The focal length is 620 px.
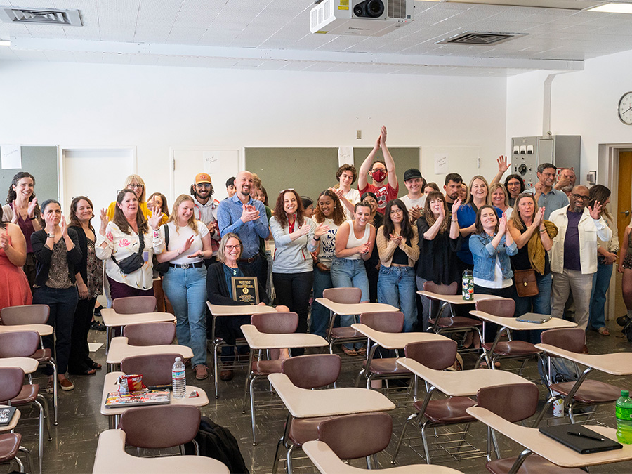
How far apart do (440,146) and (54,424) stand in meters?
7.03

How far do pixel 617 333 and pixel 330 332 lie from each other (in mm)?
3866

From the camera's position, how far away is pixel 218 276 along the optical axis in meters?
5.41

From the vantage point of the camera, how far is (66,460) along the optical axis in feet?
13.0

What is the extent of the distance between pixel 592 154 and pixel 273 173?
14.4ft

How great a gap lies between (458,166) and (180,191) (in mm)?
4333

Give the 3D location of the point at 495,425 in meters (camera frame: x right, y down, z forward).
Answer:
(0.82, 0.86, 2.81)

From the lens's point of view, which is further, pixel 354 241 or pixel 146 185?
pixel 146 185

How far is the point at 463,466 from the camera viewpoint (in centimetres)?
385

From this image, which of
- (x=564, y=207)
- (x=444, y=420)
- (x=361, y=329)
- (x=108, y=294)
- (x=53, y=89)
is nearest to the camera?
(x=444, y=420)

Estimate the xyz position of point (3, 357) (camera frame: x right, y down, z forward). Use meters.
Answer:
(-2.04, 0.79, 4.08)

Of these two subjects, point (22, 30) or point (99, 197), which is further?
point (99, 197)

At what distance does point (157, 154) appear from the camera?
28.6ft

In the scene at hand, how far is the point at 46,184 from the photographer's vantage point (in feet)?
27.7

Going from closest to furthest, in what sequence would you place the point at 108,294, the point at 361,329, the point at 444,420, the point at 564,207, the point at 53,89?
the point at 444,420, the point at 361,329, the point at 108,294, the point at 564,207, the point at 53,89

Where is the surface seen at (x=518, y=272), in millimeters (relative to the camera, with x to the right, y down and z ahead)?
(1979, 350, 6046)

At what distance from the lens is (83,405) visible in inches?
194

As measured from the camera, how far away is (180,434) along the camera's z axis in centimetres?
288

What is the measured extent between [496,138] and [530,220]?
14.0ft

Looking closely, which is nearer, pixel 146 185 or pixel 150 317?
pixel 150 317

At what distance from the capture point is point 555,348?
13.1 feet

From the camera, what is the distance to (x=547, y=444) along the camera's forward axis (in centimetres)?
262

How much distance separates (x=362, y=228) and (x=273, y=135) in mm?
3485
